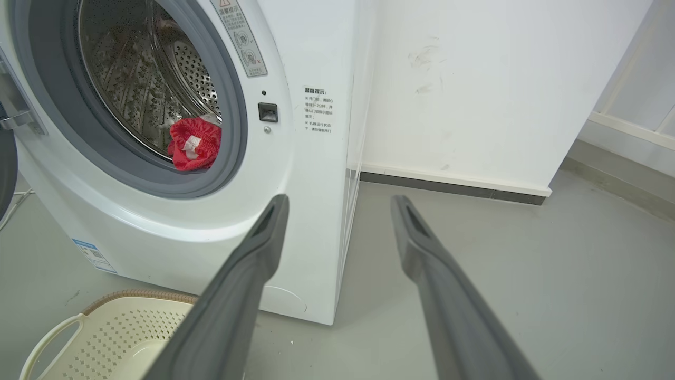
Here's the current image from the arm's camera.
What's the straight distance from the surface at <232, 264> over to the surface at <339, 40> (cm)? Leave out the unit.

22.1

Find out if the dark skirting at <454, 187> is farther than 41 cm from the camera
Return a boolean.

True

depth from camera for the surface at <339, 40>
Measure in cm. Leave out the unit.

23.2

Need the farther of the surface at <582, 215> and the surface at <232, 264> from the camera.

surface at <582, 215>

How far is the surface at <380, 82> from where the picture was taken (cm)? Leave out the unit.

81.1

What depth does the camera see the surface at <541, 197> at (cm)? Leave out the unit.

92.3

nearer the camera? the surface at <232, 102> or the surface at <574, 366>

surface at <232, 102>

